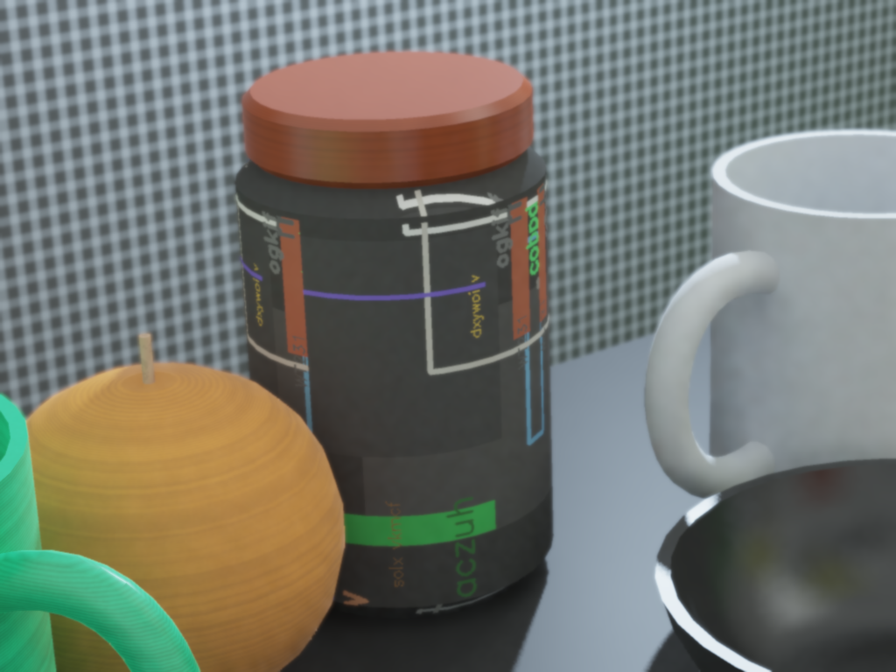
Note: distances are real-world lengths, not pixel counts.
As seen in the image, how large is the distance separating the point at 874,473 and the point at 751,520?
3.2 cm

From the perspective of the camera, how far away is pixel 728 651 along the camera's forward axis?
15.33 inches

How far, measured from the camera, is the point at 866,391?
18.68 inches

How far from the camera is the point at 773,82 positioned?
1.066m

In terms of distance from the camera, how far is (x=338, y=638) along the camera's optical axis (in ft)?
1.522

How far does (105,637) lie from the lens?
1.091ft

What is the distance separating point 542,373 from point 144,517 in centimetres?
10.9

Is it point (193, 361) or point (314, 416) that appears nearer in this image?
point (314, 416)

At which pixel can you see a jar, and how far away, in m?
(407, 313), 0.439 m

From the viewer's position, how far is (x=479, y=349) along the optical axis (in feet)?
1.466

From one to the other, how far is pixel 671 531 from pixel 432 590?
0.059 m

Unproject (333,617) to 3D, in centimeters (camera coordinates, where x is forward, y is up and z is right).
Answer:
(47.3, -6.4, -2.6)

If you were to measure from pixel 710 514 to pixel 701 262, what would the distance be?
0.633 m

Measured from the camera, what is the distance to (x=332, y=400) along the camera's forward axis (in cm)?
44.8

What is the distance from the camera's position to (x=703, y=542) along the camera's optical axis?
44.3 centimetres

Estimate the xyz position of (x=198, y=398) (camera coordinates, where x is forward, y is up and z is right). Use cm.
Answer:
(41.8, -1.3, -5.0)

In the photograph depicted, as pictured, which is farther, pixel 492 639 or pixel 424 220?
pixel 492 639

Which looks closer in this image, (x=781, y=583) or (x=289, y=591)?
(x=289, y=591)
